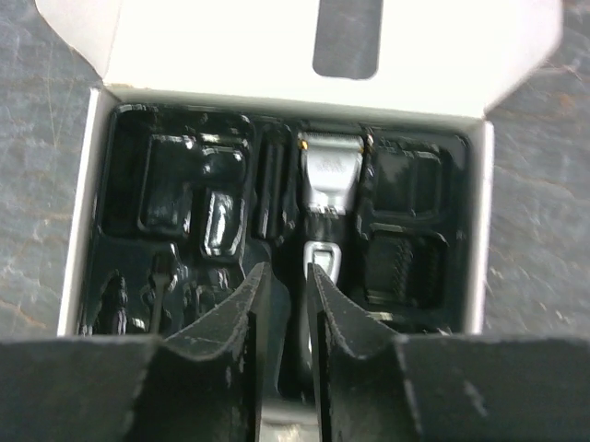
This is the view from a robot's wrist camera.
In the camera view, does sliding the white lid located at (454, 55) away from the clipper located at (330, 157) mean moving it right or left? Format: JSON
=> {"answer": "right"}
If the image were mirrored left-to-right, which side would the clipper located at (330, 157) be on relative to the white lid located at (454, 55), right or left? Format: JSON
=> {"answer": "right"}
